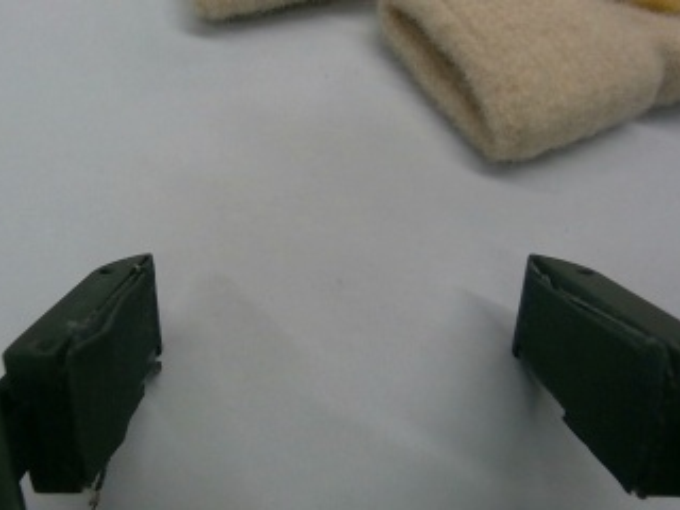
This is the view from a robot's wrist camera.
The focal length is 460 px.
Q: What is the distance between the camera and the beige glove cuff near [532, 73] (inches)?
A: Depth: 5.0 inches.
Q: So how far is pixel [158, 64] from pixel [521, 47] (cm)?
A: About 11.2 centimetres apart.
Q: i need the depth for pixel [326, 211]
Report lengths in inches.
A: 5.0 inches or so.
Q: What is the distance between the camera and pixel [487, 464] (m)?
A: Approximately 0.100 metres.
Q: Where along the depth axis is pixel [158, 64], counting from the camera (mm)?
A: About 149 millimetres from the camera.
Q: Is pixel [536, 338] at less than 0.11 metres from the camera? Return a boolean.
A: true
